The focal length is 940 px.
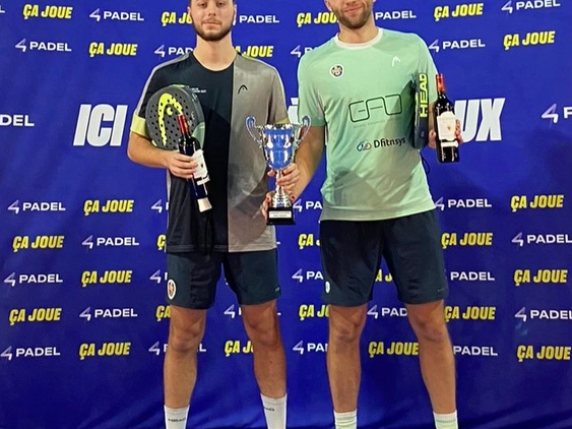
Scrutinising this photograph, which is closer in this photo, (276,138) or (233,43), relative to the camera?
(276,138)

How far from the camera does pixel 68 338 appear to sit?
379cm

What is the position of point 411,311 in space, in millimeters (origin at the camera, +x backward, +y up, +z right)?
(-3315, -335, 435)

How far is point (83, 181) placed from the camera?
3744 millimetres

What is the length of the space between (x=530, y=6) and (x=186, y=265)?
172 centimetres

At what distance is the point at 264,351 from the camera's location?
3.31m

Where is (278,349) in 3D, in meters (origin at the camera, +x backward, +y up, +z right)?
(-3.33, -0.47, -0.03)

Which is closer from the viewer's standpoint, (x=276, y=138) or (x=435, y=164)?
(x=276, y=138)

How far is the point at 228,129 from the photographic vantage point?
126 inches

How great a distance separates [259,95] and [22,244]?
1.20 m

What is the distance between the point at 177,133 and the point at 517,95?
4.63ft

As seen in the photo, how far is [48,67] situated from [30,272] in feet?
2.70

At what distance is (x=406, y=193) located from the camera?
323 cm

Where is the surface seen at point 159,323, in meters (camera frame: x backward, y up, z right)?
(-3.85, -0.45, -0.52)

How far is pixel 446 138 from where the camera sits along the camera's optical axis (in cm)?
306

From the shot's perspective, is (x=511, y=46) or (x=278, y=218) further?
(x=511, y=46)

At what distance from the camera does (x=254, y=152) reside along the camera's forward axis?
3.22m

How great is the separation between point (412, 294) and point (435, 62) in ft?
3.43

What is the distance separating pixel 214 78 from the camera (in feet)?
10.5

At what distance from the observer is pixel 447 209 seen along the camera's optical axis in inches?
149

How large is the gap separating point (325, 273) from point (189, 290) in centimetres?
49
